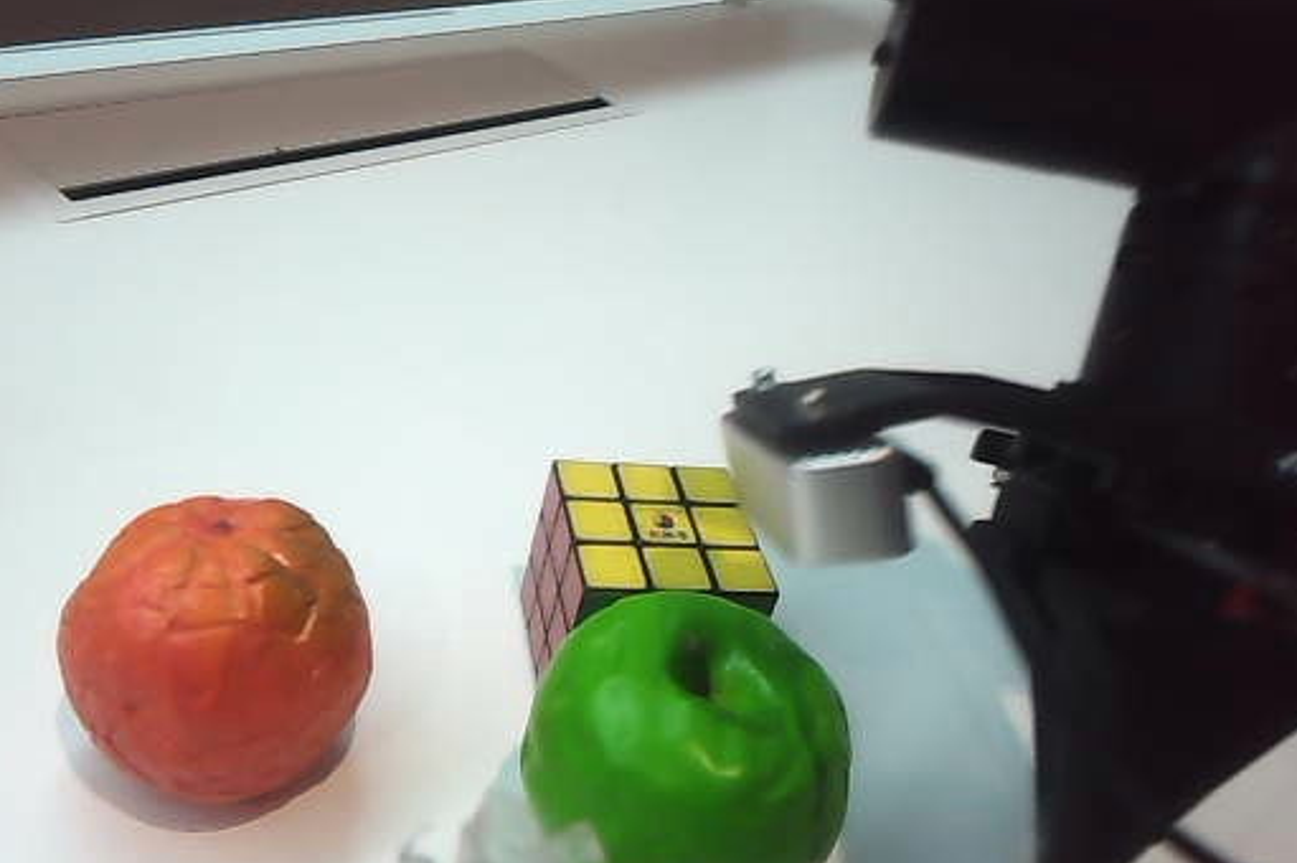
Is the wrinkled orange-red fruit at (214, 638) narrow enough to fit in the gripper, which opens to 4 cm? Format: JSON

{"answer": false}

which direction does the cube at (625, 529) need to be dragged to reach the wrinkled orange-red fruit at (214, 638), right or left? Format: JSON

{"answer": "left"}

